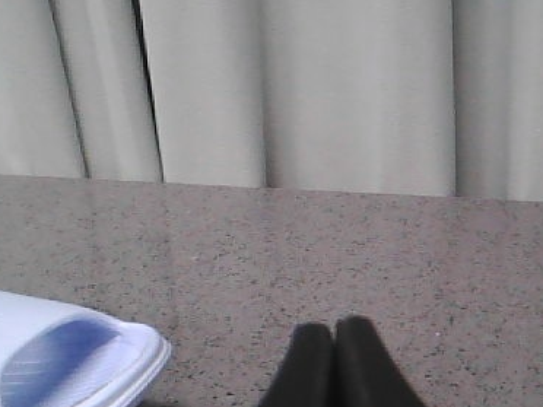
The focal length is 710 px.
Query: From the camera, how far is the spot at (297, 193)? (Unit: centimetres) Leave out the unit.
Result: 62.3
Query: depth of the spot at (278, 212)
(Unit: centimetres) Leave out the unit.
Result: 58.7
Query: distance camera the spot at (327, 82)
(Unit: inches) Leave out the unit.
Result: 24.1
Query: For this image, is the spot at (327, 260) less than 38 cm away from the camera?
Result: nope
